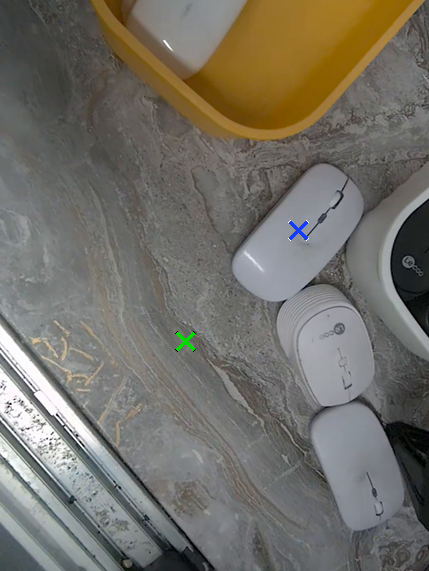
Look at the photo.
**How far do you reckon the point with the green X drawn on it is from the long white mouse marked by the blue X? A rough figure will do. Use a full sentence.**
The vector from the point with the green X drawn on it to the long white mouse marked by the blue X has a length of 11 cm.

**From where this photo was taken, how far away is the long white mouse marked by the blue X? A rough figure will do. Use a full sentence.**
From the look of it, the long white mouse marked by the blue X is 33 cm from the camera.

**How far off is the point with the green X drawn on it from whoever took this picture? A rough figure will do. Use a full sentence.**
The camera depth at the point with the green X drawn on it is 34 cm.

